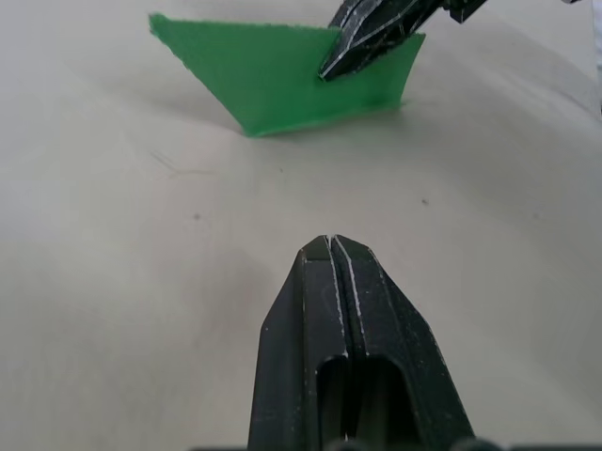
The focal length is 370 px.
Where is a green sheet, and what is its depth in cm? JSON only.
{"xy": [258, 68], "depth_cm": 15.8}
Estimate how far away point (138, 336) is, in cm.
11.3
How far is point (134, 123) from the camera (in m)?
0.165
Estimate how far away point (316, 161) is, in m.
0.184
